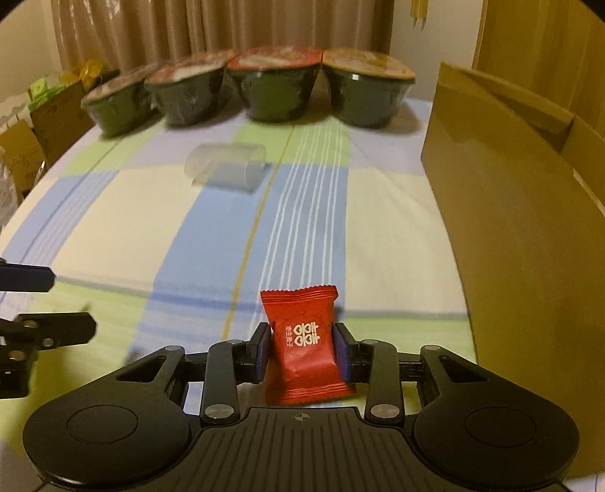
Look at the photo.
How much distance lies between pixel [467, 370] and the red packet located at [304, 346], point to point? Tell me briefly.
~0.073 meters
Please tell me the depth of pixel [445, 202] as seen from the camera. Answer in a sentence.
The camera is 0.224 meters from pixel [445, 202].
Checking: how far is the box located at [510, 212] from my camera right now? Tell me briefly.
0.126 meters or so.
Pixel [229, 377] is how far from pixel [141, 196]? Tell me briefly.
Around 0.262 meters, point to point.
